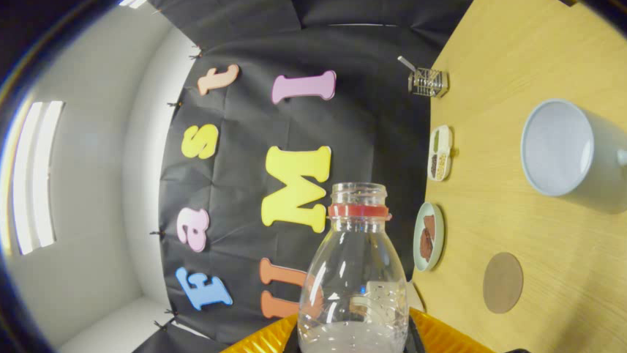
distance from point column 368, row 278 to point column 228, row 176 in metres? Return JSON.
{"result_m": 1.018}

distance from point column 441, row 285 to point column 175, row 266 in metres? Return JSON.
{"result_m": 1.292}

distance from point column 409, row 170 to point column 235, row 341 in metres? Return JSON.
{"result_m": 1.230}

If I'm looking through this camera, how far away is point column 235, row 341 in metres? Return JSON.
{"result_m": 0.891}

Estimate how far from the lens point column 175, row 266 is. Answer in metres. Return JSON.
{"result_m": 1.094}

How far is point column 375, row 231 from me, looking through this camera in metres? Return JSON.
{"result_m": 0.106}

